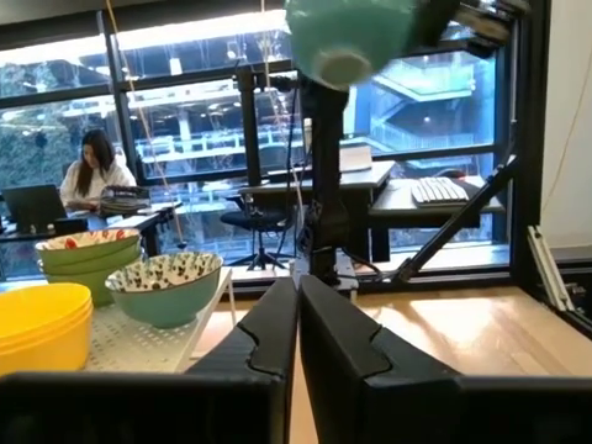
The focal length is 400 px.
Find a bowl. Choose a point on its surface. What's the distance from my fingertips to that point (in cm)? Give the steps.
Where the fingertips would meet: at (293, 295), depth ≈ 11.0 cm
Bowl: at (149, 301), depth ≈ 35.8 cm
Ahead = object depth - fingertip depth = 35.8 - 11.0 = 24.8 cm
Right of the fingertips ≈ -10.6 cm
Down from the fingertips ≈ 4.9 cm
Total distance = √(ahead² + right² + down²) = √(24.8² + (-10.6)² + 4.9²) = 27.4 cm
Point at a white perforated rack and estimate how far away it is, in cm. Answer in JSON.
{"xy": [133, 347], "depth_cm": 36.7}
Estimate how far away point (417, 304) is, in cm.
70.3
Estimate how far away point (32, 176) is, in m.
3.315
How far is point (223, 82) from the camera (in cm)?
311.9
